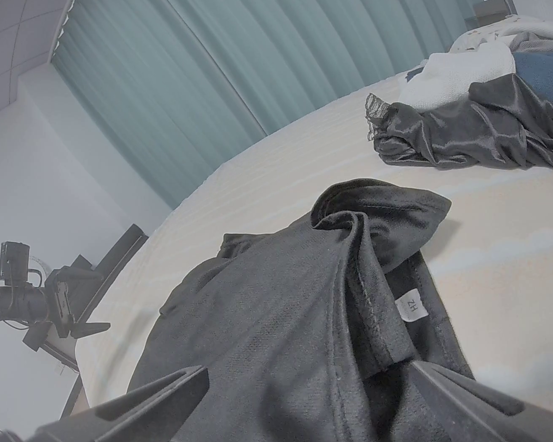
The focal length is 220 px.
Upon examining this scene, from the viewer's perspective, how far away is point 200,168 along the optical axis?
2085 mm

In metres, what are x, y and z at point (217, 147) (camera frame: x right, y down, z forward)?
(-0.511, -0.643, 1.885)

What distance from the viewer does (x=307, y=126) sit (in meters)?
0.81

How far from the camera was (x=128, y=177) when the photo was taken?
2.28 meters

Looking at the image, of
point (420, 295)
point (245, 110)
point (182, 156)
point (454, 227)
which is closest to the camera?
point (420, 295)

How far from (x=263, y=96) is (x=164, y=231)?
116.1 cm

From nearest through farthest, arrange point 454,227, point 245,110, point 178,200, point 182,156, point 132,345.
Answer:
1. point 454,227
2. point 132,345
3. point 245,110
4. point 182,156
5. point 178,200

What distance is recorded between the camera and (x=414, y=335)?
90 millimetres

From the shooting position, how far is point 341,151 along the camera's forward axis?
0.38m

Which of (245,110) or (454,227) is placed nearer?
(454,227)

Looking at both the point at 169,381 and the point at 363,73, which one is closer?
the point at 169,381

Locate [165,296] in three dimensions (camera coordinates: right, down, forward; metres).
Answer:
(-0.202, 0.127, 0.356)

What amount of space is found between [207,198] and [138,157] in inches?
78.91

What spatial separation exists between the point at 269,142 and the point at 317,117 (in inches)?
10.20

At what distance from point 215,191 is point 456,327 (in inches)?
32.05

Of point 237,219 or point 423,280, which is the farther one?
point 237,219

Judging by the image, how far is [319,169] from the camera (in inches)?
14.44

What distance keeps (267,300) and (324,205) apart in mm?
79

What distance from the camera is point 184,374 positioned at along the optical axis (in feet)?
0.25

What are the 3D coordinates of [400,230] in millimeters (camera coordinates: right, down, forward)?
(82, 4, 132)

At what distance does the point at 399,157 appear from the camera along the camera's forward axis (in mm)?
233

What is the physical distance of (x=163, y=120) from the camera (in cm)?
184.4

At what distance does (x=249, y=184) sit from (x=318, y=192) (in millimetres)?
308
